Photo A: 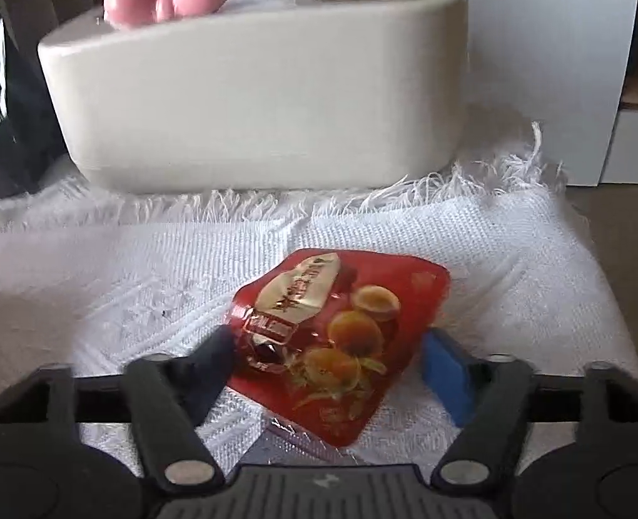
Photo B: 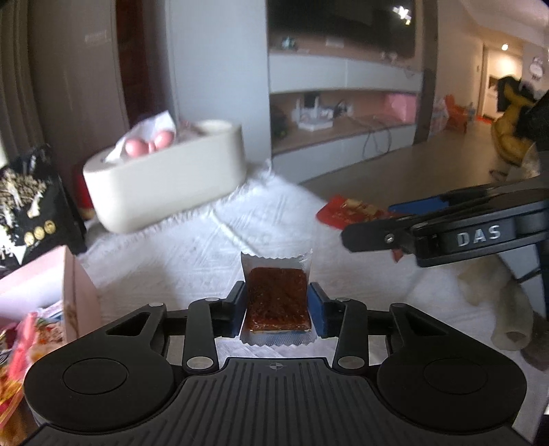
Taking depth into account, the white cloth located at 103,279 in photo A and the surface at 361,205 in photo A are 5.0 inches apart.
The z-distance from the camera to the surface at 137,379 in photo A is 3.3 inches.
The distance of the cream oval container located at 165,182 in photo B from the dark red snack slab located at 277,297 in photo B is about 9.2 inches.
